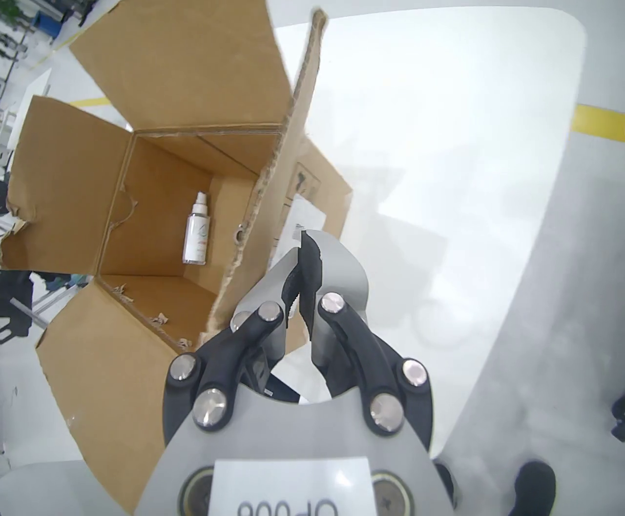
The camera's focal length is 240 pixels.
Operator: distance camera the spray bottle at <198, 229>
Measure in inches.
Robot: About 16.7 in.
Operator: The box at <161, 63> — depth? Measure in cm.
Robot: Its depth is about 20.6 cm.
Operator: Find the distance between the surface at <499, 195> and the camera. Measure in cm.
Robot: I'd estimate 24.9 cm.
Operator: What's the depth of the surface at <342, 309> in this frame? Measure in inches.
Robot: Approximately 3.3 in.
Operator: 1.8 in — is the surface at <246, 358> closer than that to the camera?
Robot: No.
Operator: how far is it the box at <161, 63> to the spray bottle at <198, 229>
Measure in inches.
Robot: My estimate is 10.4 in.
